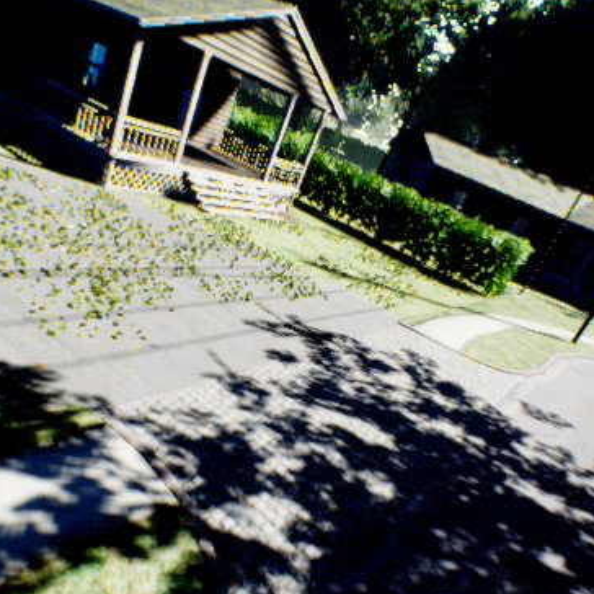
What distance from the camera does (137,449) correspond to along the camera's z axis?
219 inches

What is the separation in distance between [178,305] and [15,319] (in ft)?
10.2

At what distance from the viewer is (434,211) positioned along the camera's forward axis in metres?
24.6

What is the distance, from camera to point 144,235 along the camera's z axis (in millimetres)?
12804

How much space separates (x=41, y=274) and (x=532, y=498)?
891cm

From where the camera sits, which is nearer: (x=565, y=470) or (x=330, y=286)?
(x=565, y=470)

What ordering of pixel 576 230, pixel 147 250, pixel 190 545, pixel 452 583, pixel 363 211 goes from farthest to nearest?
pixel 576 230
pixel 363 211
pixel 147 250
pixel 452 583
pixel 190 545

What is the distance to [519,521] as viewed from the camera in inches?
291

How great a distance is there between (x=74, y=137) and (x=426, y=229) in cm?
1542

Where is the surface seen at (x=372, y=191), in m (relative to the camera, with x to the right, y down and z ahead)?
(3.64, -4.94, 26.01)

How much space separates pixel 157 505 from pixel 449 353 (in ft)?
33.4

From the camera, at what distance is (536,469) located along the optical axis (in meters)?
9.24

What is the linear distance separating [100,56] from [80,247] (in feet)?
76.6

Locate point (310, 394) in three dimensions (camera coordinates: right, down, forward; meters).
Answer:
(0.23, 1.63, 8.51)

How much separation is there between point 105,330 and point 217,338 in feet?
6.66

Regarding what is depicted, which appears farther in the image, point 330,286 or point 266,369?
point 330,286

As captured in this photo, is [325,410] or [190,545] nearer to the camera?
[190,545]

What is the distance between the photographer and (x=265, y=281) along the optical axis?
1313 cm

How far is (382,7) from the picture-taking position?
51.4 m

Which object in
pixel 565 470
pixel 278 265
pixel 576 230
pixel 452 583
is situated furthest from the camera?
pixel 576 230

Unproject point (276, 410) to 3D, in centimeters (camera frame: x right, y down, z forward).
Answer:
(-31, 171, 760)

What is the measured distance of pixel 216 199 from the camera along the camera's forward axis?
18.5 m

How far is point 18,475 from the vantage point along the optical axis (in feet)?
15.1
